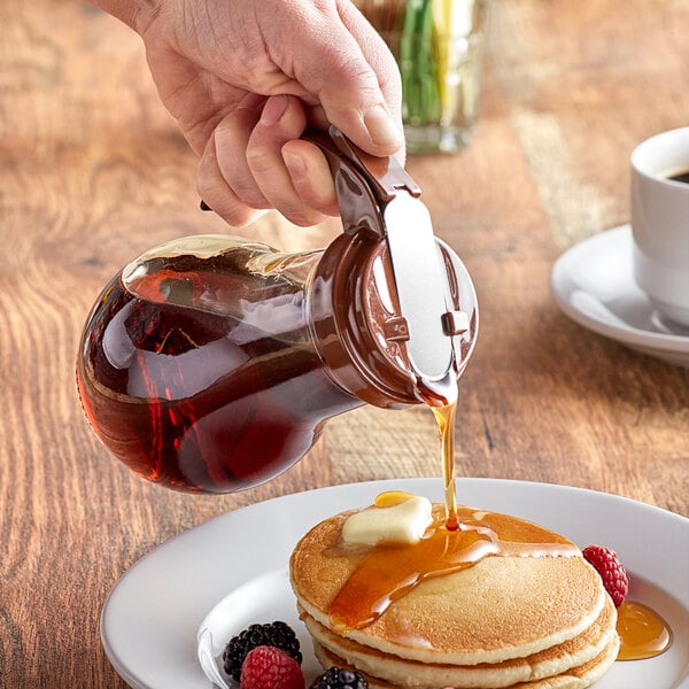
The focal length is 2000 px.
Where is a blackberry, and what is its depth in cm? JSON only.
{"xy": [258, 639], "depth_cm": 69.6}
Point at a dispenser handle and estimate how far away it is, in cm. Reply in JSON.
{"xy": [361, 180], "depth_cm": 69.0}
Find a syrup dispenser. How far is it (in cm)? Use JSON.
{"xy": [277, 334], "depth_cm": 70.2}
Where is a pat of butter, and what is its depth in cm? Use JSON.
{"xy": [389, 523], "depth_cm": 70.8}
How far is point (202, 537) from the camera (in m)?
0.76
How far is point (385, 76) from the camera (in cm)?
80.4
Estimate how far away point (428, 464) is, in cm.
86.1
